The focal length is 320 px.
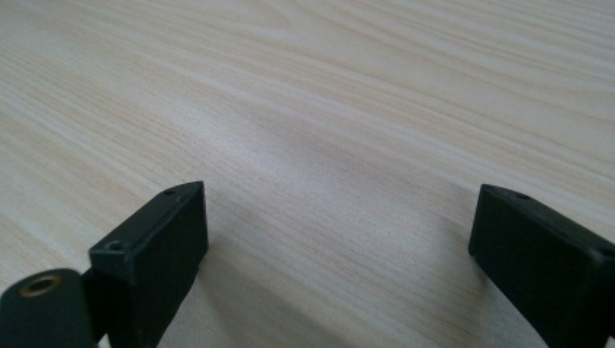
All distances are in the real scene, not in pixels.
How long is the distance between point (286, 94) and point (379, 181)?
5.4cm

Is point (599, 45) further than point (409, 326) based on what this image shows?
Yes

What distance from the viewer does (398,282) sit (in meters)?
0.098

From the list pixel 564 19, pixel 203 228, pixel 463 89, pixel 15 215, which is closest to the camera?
pixel 203 228

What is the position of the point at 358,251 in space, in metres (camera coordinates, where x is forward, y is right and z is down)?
(0.102, 0.017, 0.025)

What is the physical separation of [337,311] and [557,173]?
9.5 cm

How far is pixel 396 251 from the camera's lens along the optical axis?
10.2 centimetres

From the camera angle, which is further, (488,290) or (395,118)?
(395,118)

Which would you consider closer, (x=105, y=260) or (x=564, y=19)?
(x=105, y=260)

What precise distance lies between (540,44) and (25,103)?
23.1 cm

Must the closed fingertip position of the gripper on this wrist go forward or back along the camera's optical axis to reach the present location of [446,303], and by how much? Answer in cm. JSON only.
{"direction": "back", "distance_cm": 1.8}

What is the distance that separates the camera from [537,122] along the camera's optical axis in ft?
0.412

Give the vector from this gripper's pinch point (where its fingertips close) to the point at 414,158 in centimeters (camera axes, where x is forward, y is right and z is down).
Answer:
(0.6, 3.1, -1.2)

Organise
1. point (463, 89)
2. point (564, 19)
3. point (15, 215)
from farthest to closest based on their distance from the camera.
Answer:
point (564, 19) → point (463, 89) → point (15, 215)

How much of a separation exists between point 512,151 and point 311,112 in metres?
0.079

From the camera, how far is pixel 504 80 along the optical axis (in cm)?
13.7

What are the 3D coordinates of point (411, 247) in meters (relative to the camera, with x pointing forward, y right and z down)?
(0.103, 0.034, 0.024)

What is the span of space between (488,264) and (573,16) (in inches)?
5.89

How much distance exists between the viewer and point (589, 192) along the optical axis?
0.111m

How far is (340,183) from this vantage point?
11.4cm

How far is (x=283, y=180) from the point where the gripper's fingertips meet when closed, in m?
0.018

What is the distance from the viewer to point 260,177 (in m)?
0.115

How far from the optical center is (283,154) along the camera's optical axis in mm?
119

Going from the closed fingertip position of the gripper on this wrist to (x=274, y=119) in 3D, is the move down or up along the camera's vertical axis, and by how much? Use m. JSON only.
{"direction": "up", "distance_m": 0.028}

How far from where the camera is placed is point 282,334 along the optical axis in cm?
9.1

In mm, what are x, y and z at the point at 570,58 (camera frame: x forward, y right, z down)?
(142, 120, -52)

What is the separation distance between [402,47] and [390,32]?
0.036ft
